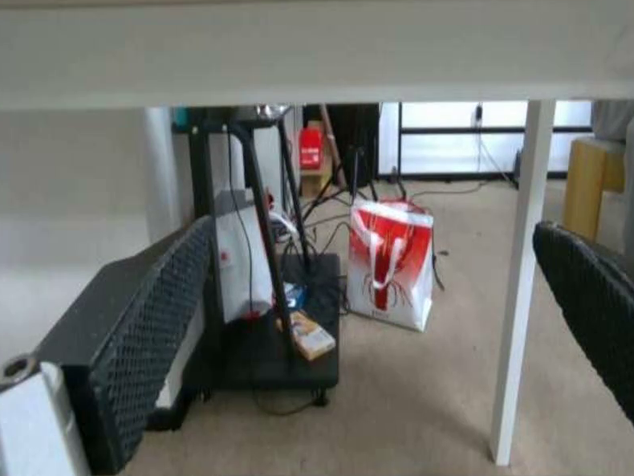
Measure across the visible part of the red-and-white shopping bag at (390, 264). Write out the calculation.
True size ≈ 29.0 cm
Opposite edges: (348, 262), (431, 267)
Apparent size = √((431 - 348)² + (267 - 262)²) = 83 px
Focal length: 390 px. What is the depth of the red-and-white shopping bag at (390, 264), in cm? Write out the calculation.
Distance = focal length × true size / apparent size = 390 × 29.0 / 83 = 136.3 cm
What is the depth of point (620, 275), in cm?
8.8
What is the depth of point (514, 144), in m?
2.88
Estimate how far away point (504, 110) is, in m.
2.84
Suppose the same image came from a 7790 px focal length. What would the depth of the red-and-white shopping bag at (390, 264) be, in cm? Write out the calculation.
Distance = focal length × true size / apparent size = 7790 × 29.0 / 83 = 2721.8 cm
